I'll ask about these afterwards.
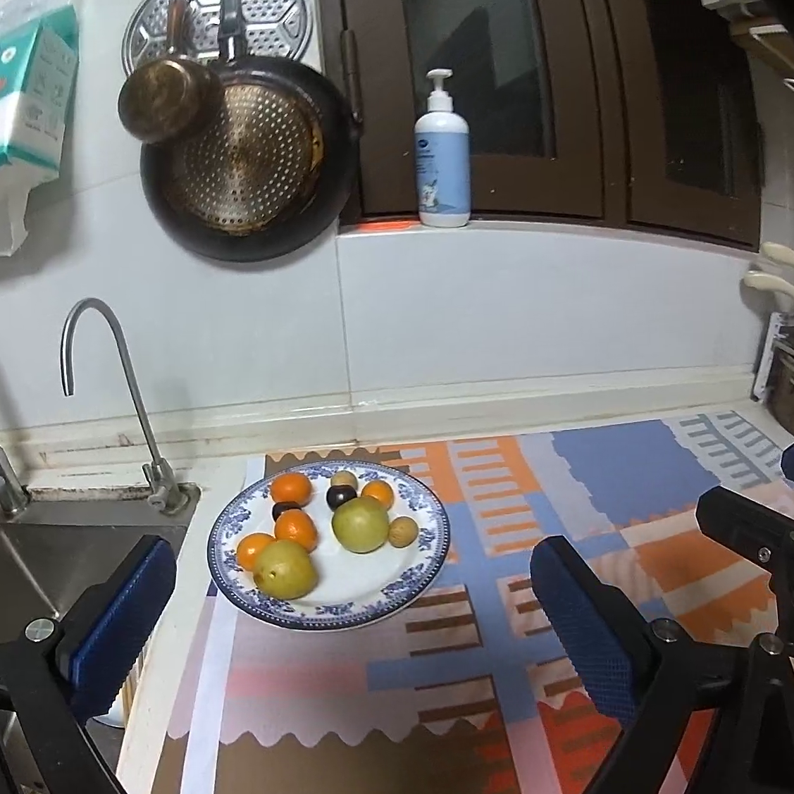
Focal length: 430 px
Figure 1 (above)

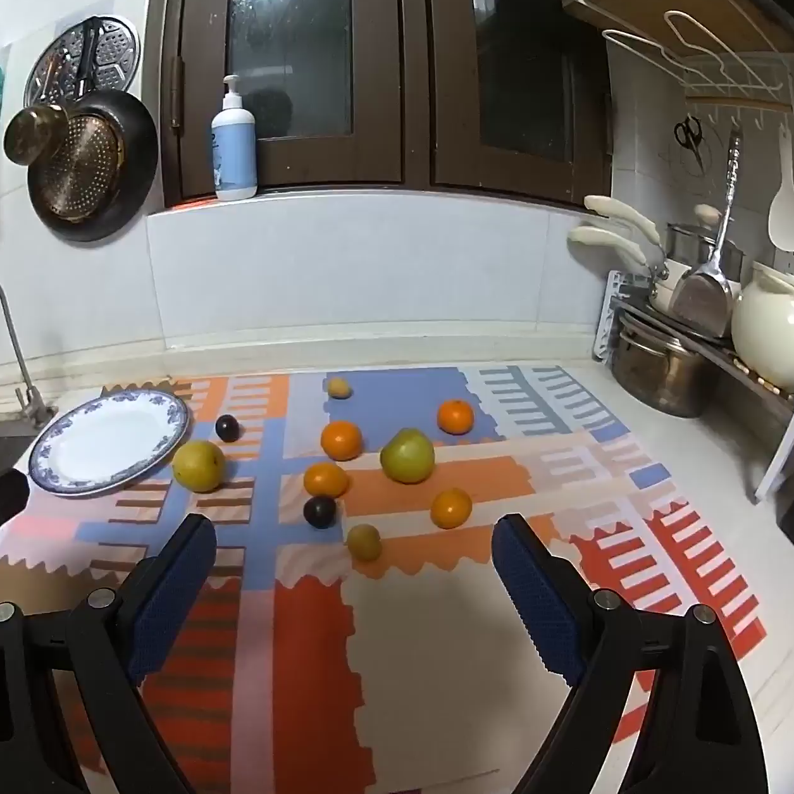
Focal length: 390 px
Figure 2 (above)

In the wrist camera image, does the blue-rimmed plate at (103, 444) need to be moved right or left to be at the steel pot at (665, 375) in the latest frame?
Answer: Right
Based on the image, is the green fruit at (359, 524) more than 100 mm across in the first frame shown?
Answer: No
